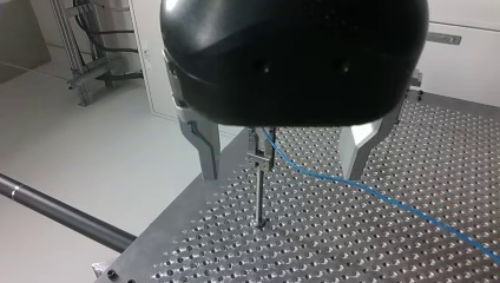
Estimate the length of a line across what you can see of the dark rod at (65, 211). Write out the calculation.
Real size ≈ 2.7 cm
Endpoints: (60, 222), (68, 205)
Size in pixels = √((68 - 60)² + (222 - 205)²) = 19 px
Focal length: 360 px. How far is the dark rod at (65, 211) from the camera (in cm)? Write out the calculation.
Depth = focal length · real size / size in pixels = 360 · 2.7 / 19 = 51.2 cm
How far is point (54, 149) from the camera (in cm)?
179.4
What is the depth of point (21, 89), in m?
2.288
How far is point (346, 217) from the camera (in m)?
0.507
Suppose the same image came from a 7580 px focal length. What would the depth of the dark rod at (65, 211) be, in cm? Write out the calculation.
Depth = focal length · real size / size in pixels = 7580 · 2.7 / 19 = 1077.2 cm
